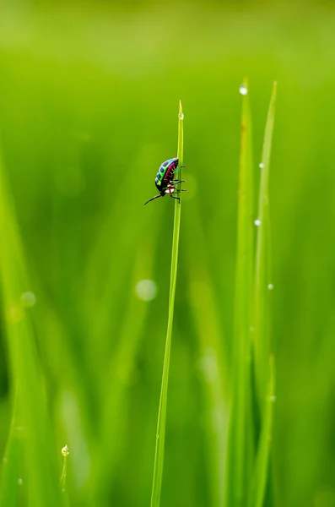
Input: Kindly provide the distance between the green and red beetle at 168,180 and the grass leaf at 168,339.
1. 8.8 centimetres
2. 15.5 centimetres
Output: 1.
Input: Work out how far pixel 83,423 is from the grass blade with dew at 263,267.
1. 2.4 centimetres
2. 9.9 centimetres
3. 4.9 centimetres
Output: 2.
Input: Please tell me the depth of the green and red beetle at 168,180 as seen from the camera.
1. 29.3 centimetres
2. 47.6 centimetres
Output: 1.
